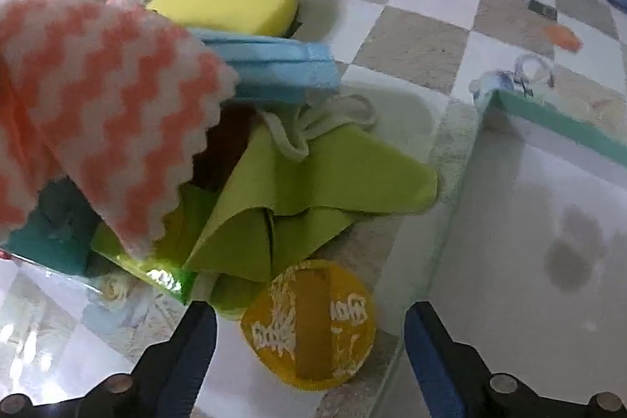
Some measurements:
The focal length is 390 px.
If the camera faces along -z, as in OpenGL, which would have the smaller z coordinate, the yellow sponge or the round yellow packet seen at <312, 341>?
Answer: The yellow sponge.
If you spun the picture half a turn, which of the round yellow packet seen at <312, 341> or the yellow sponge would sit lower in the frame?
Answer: The yellow sponge.
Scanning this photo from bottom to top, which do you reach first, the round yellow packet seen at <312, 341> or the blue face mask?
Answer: The round yellow packet.
